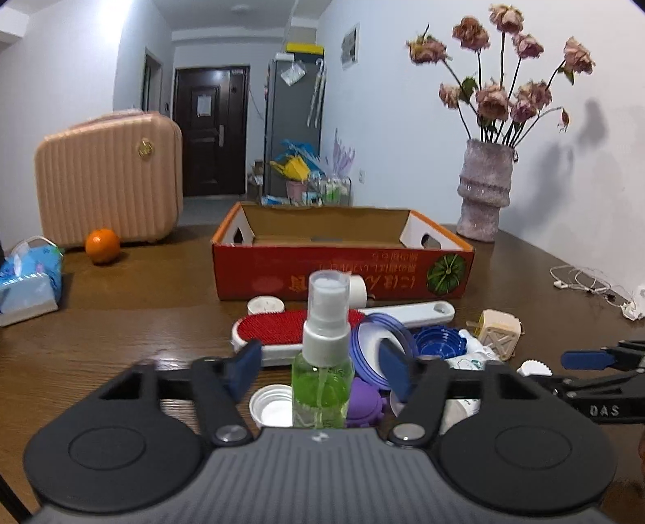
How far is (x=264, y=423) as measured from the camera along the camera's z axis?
0.179m

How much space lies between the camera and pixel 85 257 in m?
0.435

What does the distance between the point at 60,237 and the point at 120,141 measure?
22.4cm

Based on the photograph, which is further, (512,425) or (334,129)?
(334,129)

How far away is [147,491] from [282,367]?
22.6cm

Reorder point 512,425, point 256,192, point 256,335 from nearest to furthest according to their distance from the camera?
1. point 512,425
2. point 256,335
3. point 256,192

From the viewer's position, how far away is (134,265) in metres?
0.422

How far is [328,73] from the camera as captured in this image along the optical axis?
257.2 centimetres

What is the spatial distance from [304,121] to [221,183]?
2.168 metres

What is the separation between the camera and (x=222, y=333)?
29.1cm

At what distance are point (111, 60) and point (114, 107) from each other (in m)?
0.465

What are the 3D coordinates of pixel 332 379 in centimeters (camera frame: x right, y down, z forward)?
(0.5, 5.5, 13.6)

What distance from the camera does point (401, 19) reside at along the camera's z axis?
4.013 feet

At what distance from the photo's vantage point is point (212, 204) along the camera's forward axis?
13.342 ft

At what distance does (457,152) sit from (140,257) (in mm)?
1101

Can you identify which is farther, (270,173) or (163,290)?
(270,173)

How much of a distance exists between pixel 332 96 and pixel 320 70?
1.580 ft

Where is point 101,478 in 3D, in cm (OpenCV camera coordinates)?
(-4.0, 3.9, 3.3)

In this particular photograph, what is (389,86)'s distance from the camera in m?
1.492

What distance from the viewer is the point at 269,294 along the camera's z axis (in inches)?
13.86

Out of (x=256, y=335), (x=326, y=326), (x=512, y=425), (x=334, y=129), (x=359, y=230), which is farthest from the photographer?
(x=334, y=129)

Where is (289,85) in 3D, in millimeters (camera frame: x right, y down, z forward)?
(-326, -1771, 2674)

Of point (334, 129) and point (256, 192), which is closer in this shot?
point (334, 129)
